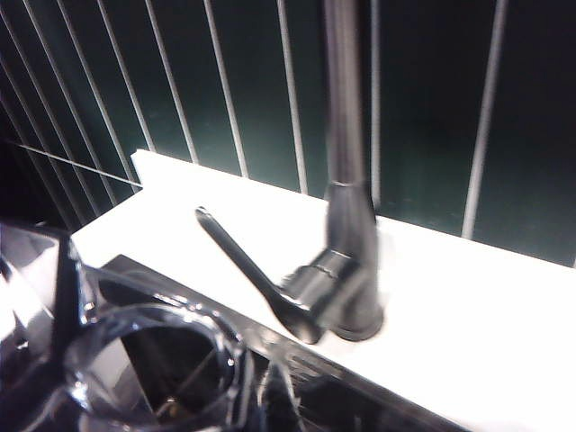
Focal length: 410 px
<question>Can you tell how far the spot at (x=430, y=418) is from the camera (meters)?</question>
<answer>Approximately 0.268m.</answer>
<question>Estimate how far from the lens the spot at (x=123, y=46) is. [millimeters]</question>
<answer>Approximately 441mm.</answer>
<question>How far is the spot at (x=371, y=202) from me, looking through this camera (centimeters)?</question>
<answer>Approximately 26.8cm.</answer>
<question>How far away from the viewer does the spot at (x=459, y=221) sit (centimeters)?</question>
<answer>Approximately 32.2cm.</answer>
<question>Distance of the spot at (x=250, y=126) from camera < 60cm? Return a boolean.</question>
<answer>True</answer>
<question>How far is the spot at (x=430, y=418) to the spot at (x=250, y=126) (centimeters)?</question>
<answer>Approximately 28.4cm.</answer>
